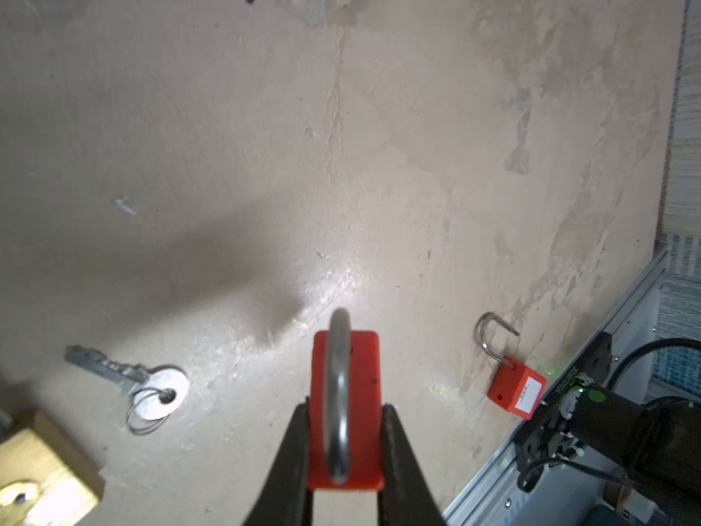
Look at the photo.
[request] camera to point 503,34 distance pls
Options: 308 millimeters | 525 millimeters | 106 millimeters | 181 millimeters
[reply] 181 millimeters
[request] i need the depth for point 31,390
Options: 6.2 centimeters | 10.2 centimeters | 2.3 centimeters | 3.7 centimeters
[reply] 10.2 centimeters
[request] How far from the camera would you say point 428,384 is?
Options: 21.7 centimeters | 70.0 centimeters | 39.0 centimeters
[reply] 21.7 centimeters
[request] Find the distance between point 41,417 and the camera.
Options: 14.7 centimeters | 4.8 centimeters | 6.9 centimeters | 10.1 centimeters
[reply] 10.1 centimeters
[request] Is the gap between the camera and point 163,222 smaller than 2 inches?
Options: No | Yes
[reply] No
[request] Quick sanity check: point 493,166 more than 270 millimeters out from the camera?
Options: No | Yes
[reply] No
